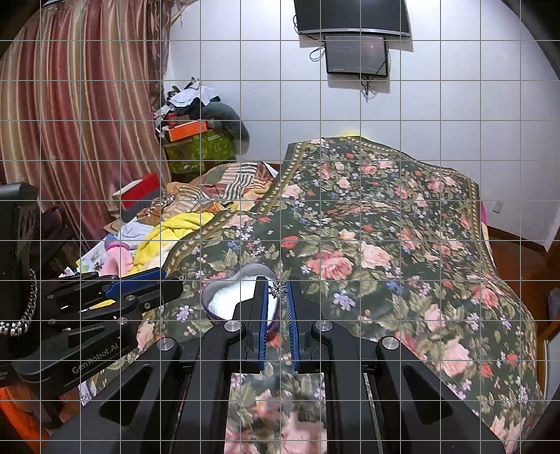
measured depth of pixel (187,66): 1.45 metres
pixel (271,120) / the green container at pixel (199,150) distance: 0.59 metres
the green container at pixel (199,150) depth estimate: 1.42 metres
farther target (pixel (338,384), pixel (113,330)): pixel (113,330)
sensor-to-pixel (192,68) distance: 1.45 metres
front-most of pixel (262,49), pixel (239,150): pixel (262,49)
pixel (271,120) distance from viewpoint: 1.50 metres
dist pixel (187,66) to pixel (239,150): 1.01 metres
